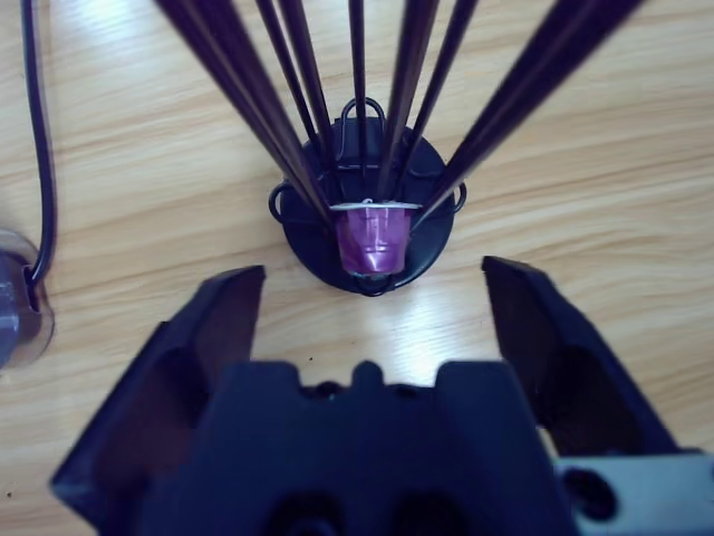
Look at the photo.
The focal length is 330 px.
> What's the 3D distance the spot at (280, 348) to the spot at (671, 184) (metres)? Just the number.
0.284
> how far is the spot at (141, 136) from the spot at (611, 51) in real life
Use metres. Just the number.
0.318
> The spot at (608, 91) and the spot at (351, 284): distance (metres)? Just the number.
0.215
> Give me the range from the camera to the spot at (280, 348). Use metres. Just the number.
0.217
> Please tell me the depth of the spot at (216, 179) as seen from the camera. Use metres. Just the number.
0.214
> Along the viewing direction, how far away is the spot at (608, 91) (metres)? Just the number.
0.218
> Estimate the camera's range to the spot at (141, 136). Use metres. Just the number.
0.213
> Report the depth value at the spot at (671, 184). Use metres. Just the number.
0.220
